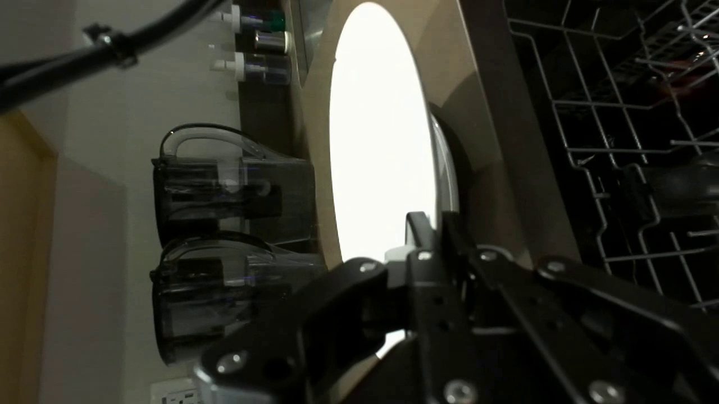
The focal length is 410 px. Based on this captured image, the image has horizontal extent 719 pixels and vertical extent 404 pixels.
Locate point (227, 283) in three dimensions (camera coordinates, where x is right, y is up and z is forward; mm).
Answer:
(-209, -125, 640)

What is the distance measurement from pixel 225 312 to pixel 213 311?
0.061 ft

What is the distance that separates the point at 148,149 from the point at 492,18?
74.7 centimetres

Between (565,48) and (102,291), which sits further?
(102,291)

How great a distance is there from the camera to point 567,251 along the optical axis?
0.846ft

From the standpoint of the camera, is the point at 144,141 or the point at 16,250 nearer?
the point at 16,250

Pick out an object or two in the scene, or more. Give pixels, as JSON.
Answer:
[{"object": "white plate", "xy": [381, 129]}]

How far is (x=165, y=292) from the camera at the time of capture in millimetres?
588

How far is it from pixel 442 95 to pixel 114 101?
779 millimetres

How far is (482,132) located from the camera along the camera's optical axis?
0.28 metres

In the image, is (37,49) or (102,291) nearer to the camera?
(102,291)

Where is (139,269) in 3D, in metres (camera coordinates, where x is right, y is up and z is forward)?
(-0.411, -0.123, 0.760)

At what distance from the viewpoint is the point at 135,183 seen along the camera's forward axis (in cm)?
80.5

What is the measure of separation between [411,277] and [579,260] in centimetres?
18.9

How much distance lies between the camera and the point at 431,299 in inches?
3.88

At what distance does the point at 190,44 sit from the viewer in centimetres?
93.4

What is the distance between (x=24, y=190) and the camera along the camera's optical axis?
69.3cm

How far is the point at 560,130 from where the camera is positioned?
41.8cm
